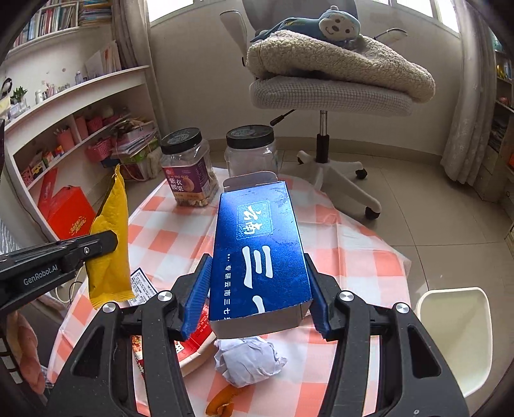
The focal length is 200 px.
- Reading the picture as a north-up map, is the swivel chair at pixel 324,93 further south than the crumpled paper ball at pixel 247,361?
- no
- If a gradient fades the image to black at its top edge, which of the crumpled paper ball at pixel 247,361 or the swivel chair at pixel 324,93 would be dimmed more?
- the swivel chair
